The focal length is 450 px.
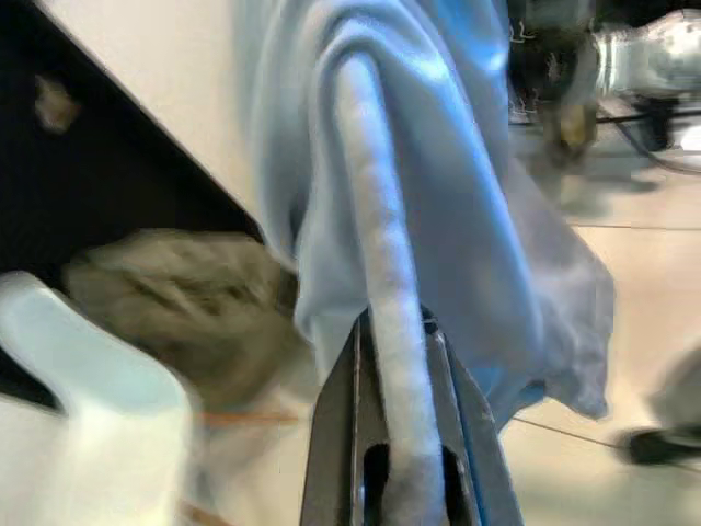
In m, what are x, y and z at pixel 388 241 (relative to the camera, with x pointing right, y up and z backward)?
(0.006, 0.003, -0.077)

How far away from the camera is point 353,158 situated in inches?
3.24

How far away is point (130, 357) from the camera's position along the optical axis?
2.902 feet

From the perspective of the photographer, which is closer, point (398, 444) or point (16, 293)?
point (398, 444)

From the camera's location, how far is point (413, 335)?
2.87 inches

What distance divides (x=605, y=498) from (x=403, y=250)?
105.9 cm

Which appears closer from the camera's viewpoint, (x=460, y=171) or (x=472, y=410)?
(x=472, y=410)

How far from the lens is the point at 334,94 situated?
0.090 m

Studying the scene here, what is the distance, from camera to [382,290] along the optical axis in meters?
0.076

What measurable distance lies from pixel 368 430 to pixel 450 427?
1.3 cm

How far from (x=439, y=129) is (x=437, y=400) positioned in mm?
58

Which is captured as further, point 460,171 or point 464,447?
point 460,171

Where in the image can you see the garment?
[463, 236]

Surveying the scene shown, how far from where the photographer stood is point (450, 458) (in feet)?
0.217

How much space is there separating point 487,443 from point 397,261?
3.3 centimetres

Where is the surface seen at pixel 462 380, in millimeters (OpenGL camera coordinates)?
(19, -21, -78)

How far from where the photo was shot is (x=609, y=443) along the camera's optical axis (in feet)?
3.032

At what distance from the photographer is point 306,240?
4.99 inches
